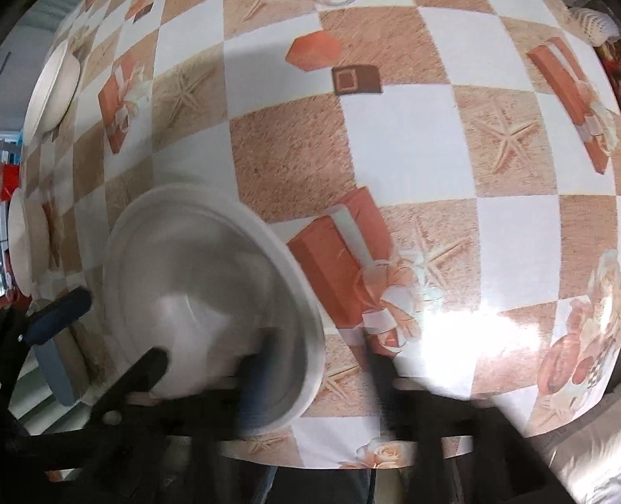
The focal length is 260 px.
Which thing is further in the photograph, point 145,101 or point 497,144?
point 145,101

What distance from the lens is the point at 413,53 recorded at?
0.229 ft

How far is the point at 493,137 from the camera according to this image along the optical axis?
2.78 inches

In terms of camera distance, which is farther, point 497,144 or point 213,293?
point 213,293

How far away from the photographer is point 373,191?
85mm

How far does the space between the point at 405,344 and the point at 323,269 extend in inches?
1.75

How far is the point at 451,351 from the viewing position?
90mm

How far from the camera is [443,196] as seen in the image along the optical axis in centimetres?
8.0

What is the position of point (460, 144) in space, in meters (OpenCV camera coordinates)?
(0.052, -0.039, 0.075)

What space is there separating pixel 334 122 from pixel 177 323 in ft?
0.357

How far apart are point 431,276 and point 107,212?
16.4 centimetres

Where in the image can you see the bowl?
(205,299)

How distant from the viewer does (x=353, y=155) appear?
3.32 inches

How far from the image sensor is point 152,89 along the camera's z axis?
3.66 inches

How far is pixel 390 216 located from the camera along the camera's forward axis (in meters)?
0.086

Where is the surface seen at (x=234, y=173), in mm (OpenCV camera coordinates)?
(-29, -30, 94)

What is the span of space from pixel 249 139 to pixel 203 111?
0.092 ft
